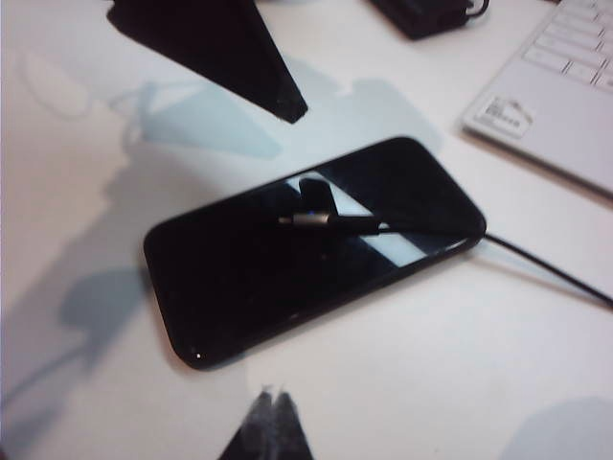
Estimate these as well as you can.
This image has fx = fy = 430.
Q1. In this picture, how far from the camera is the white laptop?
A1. Approximately 10.9 in.

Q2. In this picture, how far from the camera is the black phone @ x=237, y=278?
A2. Approximately 8.1 in.

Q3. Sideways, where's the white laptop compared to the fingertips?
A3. Probably 6.0 in to the right.

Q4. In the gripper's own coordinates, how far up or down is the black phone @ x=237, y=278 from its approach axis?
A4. The gripper should go 1.8 in down.

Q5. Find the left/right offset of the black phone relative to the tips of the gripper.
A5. Best guess: 1.1 in to the left.

